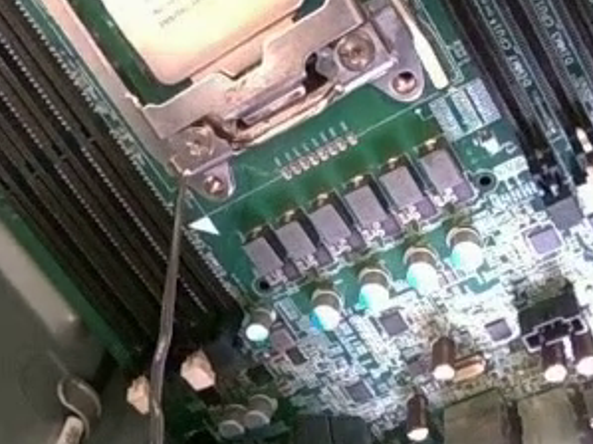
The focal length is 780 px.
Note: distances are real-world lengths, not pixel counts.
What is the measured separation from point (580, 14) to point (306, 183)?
76 mm

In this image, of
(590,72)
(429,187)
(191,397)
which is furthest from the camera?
(191,397)

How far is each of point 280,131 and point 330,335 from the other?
0.064 metres

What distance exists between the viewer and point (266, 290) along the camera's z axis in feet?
0.728

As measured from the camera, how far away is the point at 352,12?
0.568ft

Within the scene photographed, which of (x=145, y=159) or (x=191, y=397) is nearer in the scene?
(x=145, y=159)

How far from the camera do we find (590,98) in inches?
7.07

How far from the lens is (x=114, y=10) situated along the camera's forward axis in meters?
0.182

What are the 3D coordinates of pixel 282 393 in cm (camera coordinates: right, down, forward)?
(-0.4, 5.2, 23.8)

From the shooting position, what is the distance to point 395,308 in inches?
8.58

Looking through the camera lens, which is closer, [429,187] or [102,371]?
[429,187]

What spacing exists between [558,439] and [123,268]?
0.416 ft

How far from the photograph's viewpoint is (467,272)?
20.8cm

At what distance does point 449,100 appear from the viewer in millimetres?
188

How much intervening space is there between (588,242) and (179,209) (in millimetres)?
104

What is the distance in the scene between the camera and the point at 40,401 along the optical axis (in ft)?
0.712

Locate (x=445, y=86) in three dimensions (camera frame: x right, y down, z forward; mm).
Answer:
(35, -32, 187)

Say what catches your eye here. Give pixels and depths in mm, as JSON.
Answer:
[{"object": "green motherboard", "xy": [568, 36], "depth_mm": 175}]
